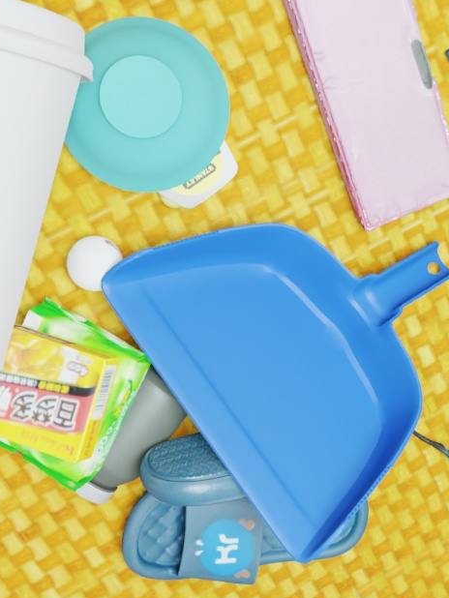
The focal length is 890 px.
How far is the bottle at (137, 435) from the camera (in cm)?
68.3
